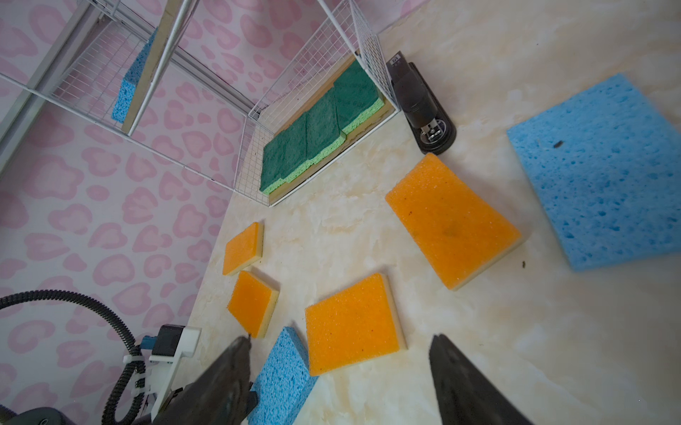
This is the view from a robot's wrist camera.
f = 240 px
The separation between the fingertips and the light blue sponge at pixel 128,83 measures 37.1cm.
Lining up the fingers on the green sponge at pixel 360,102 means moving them 3.6cm right and 6.7cm up.
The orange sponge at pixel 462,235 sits 15.8cm from the gripper's fingertips.
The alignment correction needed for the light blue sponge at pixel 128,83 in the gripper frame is 24.7cm left and 9.0cm up.
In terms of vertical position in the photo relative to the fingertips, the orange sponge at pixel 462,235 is further up.
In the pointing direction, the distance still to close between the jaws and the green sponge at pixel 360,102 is 31.1cm.
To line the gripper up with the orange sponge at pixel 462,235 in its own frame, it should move 10.9cm right and 2.0cm down.
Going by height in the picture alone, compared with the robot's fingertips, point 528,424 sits lower.
